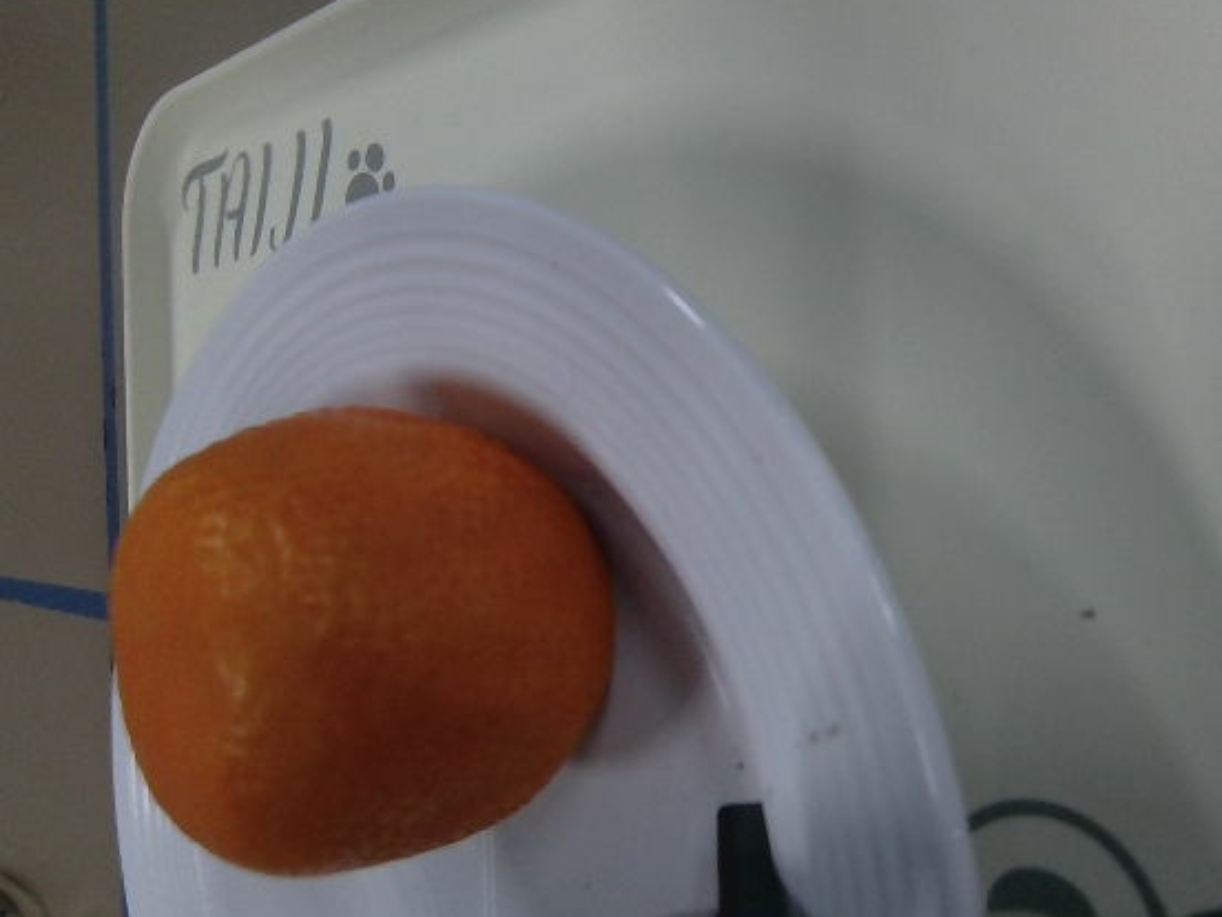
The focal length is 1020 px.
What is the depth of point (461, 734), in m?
0.151
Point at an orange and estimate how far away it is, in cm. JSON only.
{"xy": [361, 605], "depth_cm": 14.1}
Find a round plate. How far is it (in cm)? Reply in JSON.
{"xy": [470, 306], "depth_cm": 15.7}
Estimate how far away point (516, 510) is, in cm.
15.9
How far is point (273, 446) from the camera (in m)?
0.154
